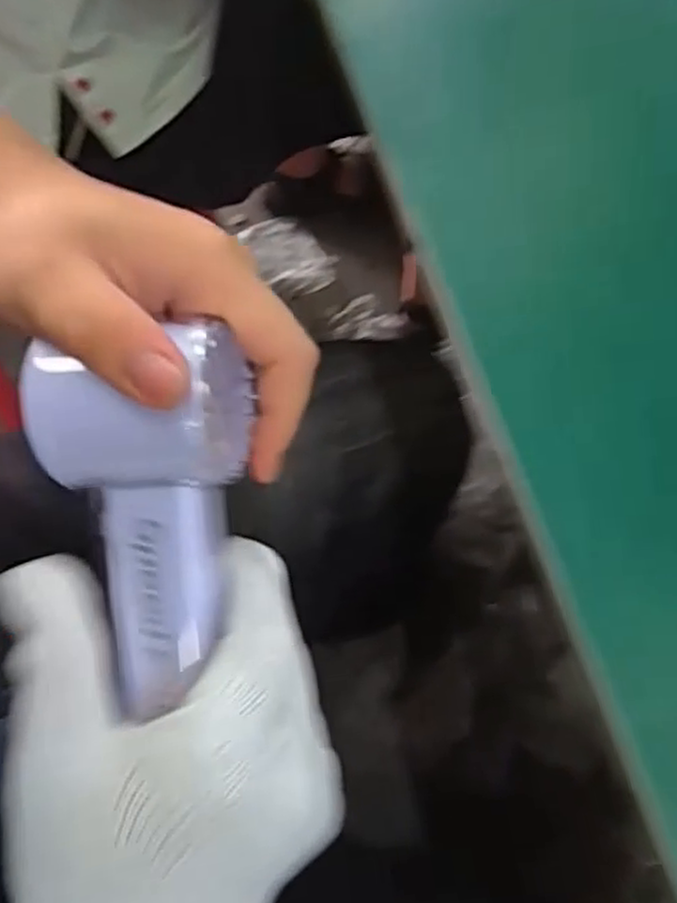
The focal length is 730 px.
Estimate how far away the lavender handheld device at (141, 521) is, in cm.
26.3
